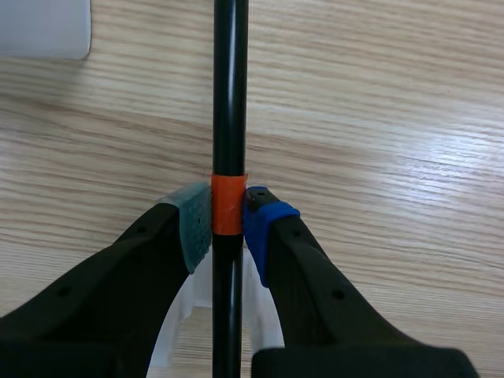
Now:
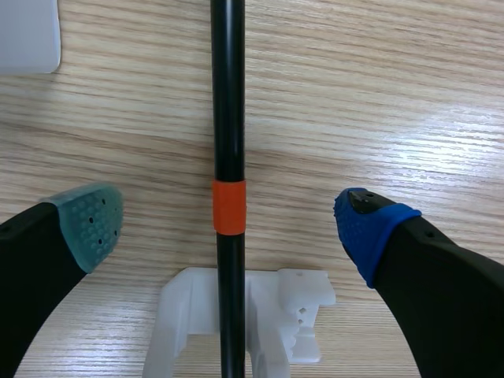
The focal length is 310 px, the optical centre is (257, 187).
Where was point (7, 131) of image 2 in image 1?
[39, 110]
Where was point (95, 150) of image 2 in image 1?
[115, 129]
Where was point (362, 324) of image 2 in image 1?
hidden
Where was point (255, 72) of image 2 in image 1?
[261, 63]
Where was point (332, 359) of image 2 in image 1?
hidden
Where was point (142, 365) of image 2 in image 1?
hidden
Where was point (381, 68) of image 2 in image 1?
[377, 61]
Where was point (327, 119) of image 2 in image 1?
[326, 107]
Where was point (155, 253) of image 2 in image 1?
hidden
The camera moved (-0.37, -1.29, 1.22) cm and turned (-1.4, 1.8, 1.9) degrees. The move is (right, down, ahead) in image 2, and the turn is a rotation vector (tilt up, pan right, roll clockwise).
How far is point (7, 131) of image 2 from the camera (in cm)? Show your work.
Same point in image 1: (39, 110)
Lens distortion: small
With the camera's turn undone = (39, 110) rotated by (1.4, -1.8, -1.9) degrees = (20, 108)
Shift in y = 108 - 131 = -23 px
Pixels from centre = 108 - 187 = -79 px
Depth = (focal length * move down - pixels from centre * move ahead) / shift = (310 * (-1.29) - (-79) * 1.22) / (-23) = (-399.9 - (-96.38)) / (-23) = -303.52 / (-23) = 13.2 cm
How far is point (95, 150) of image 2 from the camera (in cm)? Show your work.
Same point in image 1: (115, 129)
Lens distortion: small
With the camera's turn undone = (115, 129) rotated by (1.4, -1.8, -1.9) degrees = (100, 125)
Shift in y = 125 - 150 = -25 px
Pixels from centre = 125 - 187 = -62 px
Depth = (focal length * move down - pixels from centre * move ahead) / shift = (310 * (-1.29) - (-62) * 1.22) / (-25) = (-399.9 - (-75.64)) / (-25) = -324.26 / (-25) = 13.0 cm
